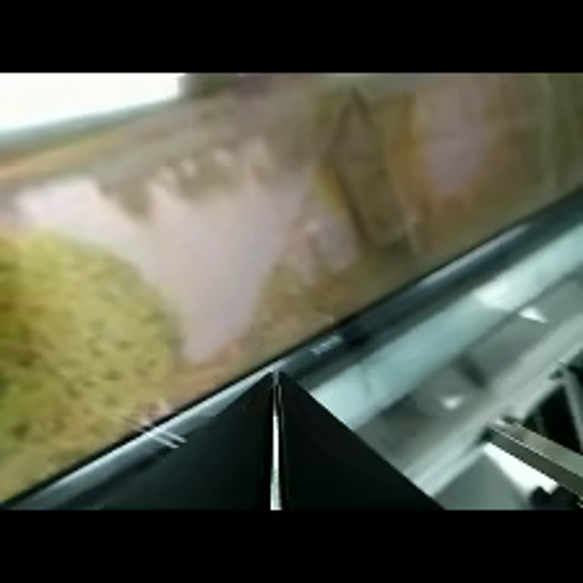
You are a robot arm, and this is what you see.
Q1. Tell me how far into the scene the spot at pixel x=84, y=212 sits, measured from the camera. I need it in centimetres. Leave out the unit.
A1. 36.4

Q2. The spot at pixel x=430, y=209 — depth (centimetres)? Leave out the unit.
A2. 53.4

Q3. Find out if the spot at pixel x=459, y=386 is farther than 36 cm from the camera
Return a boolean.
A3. true

